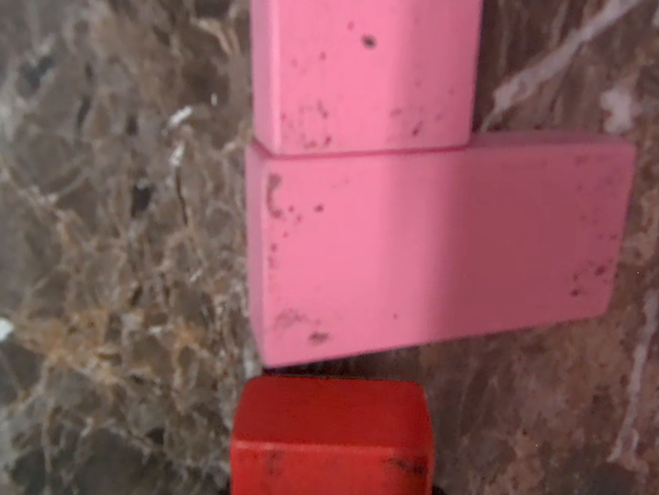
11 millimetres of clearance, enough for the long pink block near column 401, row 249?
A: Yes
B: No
B: No
